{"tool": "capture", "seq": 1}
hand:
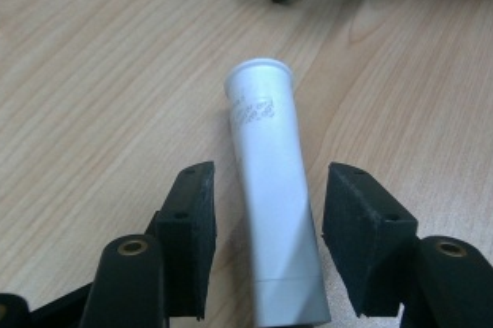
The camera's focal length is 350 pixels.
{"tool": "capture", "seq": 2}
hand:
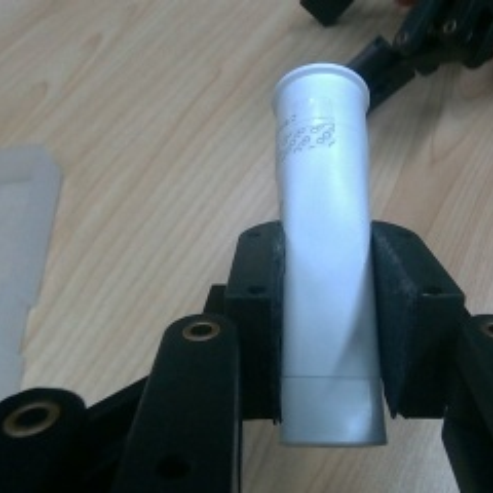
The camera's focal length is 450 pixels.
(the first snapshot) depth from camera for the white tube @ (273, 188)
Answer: 9.3 cm
